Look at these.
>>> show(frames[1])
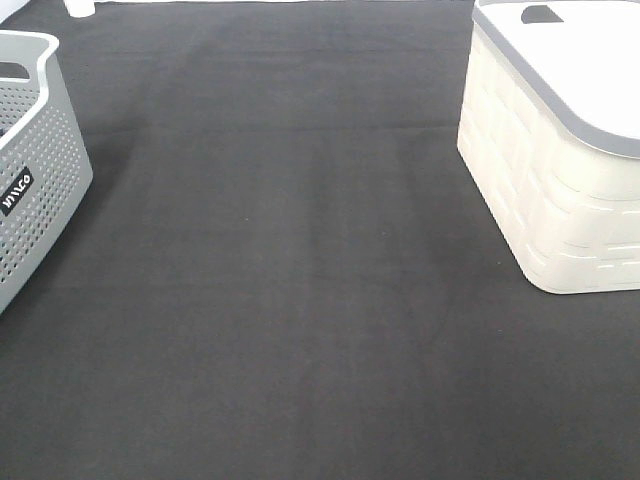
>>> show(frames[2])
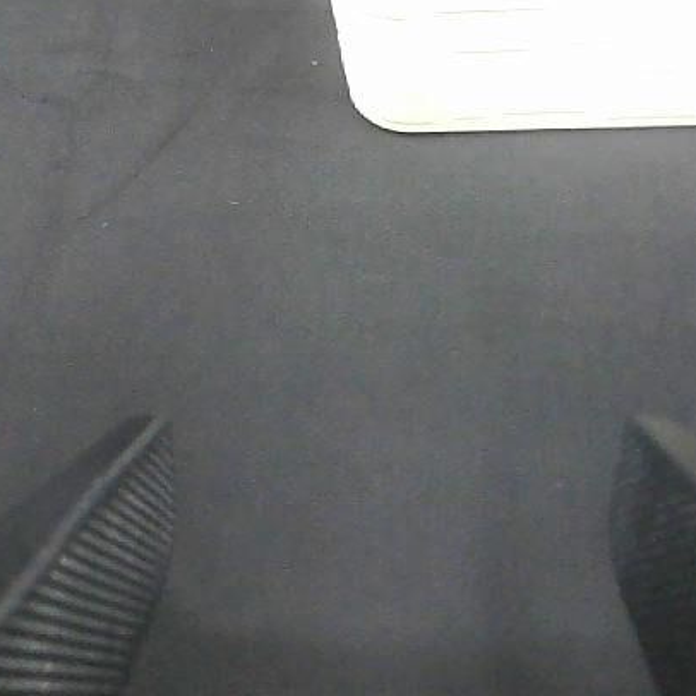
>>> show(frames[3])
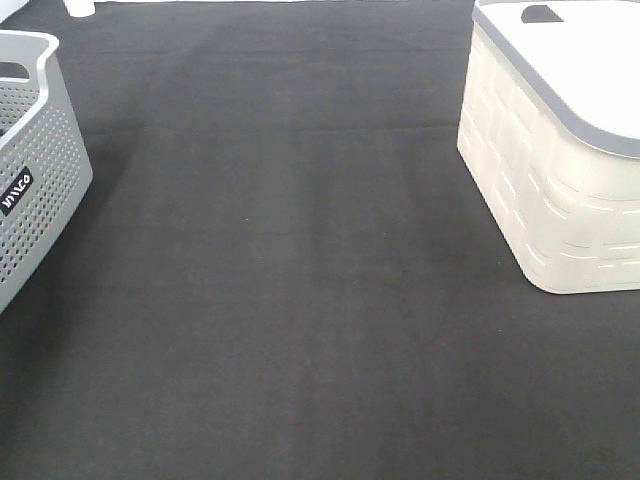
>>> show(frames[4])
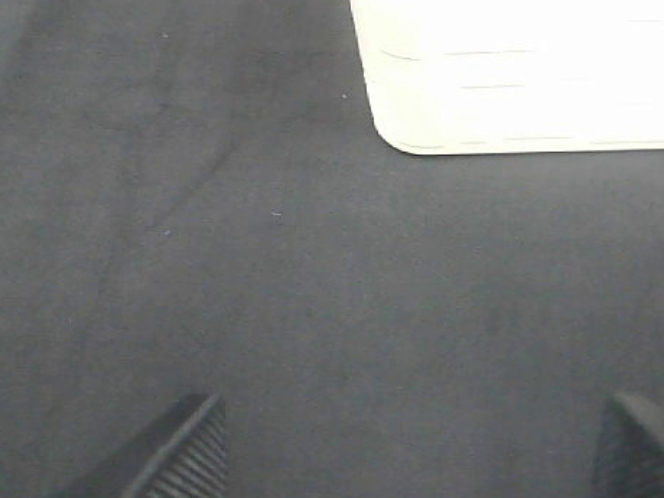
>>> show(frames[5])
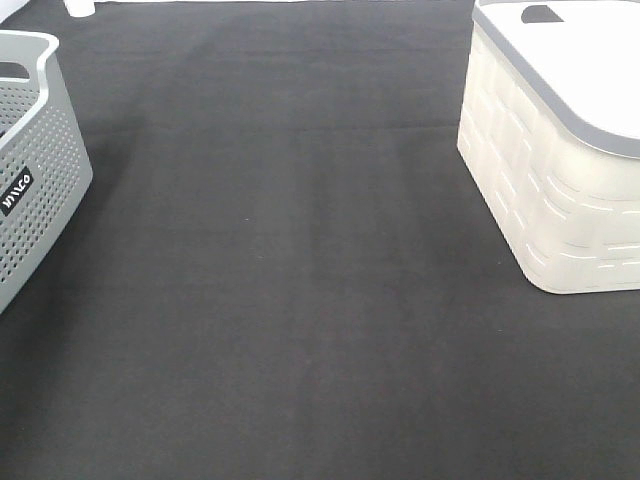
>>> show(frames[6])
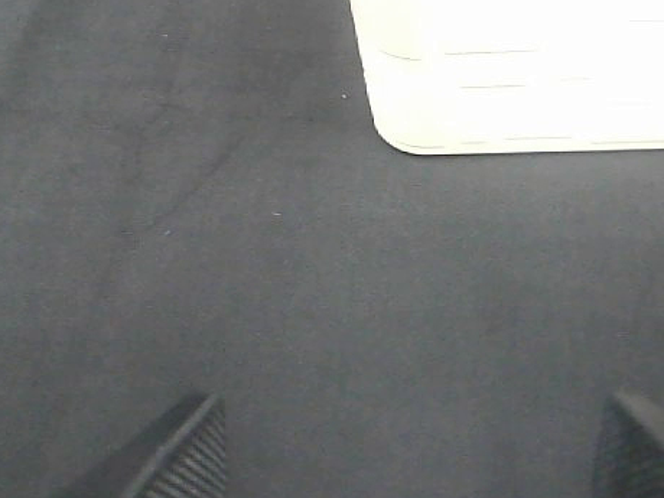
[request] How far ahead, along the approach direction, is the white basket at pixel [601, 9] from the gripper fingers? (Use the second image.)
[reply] Roughly 260 mm
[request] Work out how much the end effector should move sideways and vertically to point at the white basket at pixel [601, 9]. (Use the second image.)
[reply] 90 mm right, 40 mm up
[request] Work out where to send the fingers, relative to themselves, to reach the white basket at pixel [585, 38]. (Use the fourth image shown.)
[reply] 88 mm right, 47 mm up, 255 mm forward
